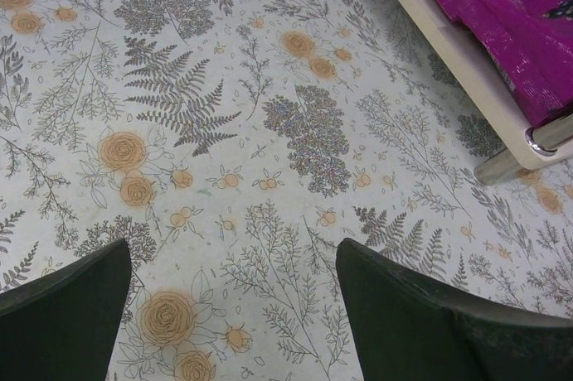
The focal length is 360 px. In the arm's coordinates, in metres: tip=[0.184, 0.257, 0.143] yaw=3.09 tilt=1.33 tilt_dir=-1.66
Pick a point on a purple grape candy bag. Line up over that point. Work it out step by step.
Purple grape candy bag: pixel (527, 31)
Going straight down, the gripper lands at: (204, 305)
Gap right in the image ≈ 0.251 m
Gap up in the image ≈ 0.209 m
Image right, in the arm's axes = (cos(yaw), sin(yaw)) = (cos(3.09), sin(3.09)) = (-0.999, 0.052)
Image up, in the arm's axes = (-sin(yaw), cos(yaw)) = (-0.052, -0.999)
Move = gap right × image right + gap up × image up = 0.251 × (-0.999, 0.052) + 0.209 × (-0.052, -0.999) = (-0.262, -0.196) m
Goal = tip + move = (0.184, 0.257) + (-0.262, -0.196) = (-0.078, 0.061) m
Distance to move = √((-0.262)² + (-0.196)²) = 0.327 m
Lined up before the move (within 0.02 m)? 0.327 ≥ 0.02, so no
